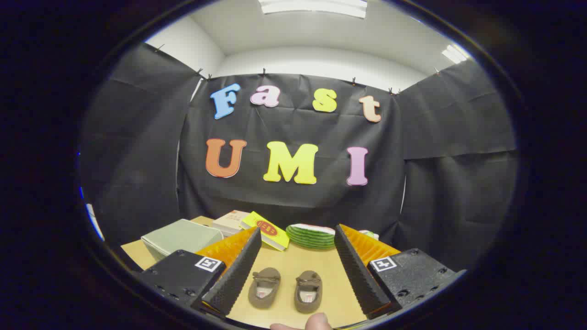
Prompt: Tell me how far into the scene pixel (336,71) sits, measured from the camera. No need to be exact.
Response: 106 cm

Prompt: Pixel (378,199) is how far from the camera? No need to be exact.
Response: 97 cm

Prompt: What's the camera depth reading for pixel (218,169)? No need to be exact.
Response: 100 cm

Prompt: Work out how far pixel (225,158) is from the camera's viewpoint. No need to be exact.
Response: 101 cm

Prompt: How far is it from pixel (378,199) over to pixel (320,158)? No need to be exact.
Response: 55 cm

